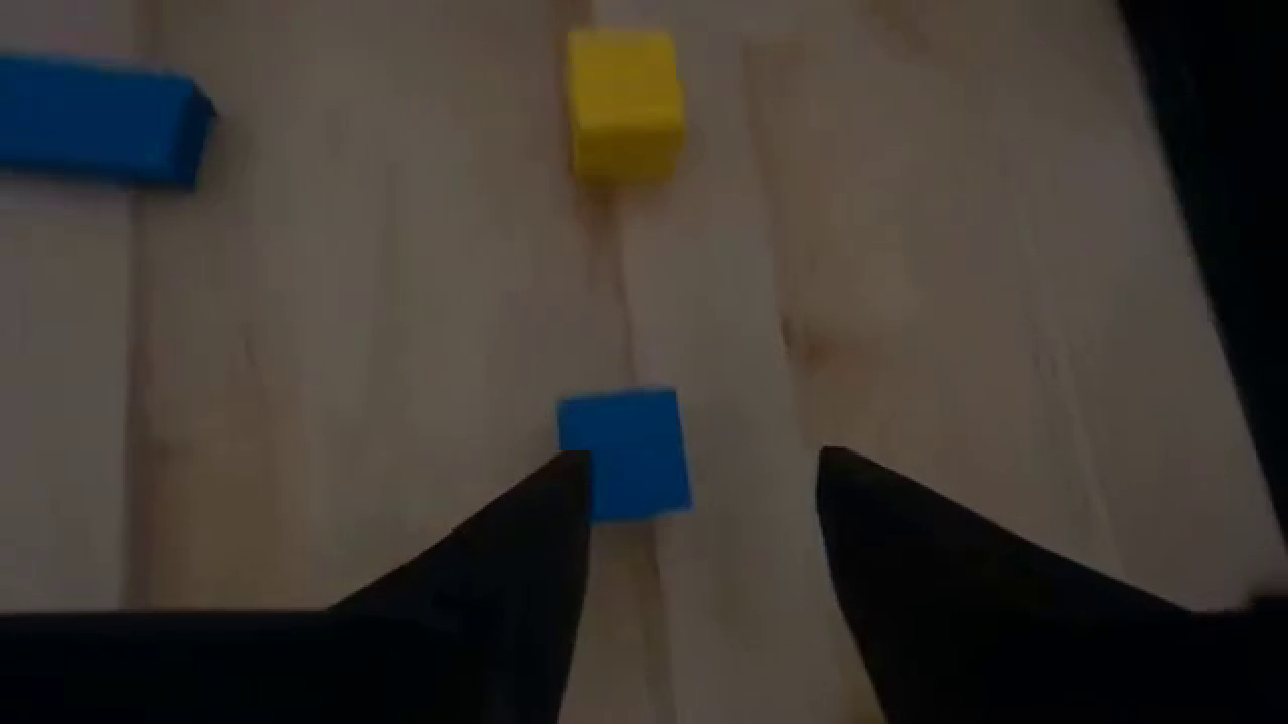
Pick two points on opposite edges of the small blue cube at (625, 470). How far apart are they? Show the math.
True span ≈ 3.1 cm
Opposite edges: (613, 393), (633, 522)
Apparent span = √((633 − 613)² + (522 − 393)²) = 131 px
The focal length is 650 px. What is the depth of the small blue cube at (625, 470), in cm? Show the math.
Depth = focal length × true span / apparent span = 650 × 3.1 / 131 = 15.4 cm
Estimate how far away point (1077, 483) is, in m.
0.201
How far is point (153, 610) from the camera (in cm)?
16.4
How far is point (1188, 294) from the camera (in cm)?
22.0
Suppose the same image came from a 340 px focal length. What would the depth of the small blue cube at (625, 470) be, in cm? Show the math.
Depth = focal length × true span / apparent span = 340 × 3.1 / 131 = 8.0 cm
